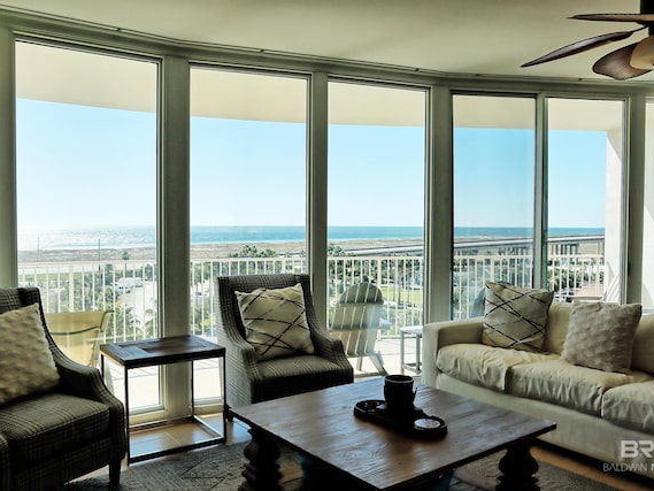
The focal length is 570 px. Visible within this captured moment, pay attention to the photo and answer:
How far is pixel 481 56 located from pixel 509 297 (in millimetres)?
1853

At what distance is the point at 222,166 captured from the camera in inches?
170

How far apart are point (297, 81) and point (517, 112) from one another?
2069 millimetres

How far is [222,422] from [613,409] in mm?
2422

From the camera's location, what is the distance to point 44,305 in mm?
3664

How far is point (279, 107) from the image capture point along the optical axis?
4.51 meters

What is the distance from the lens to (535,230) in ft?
17.0

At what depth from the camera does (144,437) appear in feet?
12.0

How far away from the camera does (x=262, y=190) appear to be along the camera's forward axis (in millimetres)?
4452

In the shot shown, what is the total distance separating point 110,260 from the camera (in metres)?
3.92

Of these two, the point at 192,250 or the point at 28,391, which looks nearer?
the point at 28,391

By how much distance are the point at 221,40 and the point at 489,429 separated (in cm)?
304

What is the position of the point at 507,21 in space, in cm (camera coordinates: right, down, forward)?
(113, -140, 358)

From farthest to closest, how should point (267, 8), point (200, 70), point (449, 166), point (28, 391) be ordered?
point (449, 166) → point (200, 70) → point (267, 8) → point (28, 391)

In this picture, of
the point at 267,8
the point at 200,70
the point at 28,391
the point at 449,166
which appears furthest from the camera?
the point at 449,166

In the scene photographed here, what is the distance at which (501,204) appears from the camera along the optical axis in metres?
5.16

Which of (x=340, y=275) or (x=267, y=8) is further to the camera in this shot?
(x=340, y=275)

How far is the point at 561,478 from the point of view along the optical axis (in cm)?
296

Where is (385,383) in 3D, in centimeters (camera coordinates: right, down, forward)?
(26, 62, 257)

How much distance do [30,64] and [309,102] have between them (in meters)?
1.95

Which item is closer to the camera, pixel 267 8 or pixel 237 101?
pixel 267 8

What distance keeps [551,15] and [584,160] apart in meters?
2.24

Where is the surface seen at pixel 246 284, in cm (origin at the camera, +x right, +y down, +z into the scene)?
(-57, 28, 404)
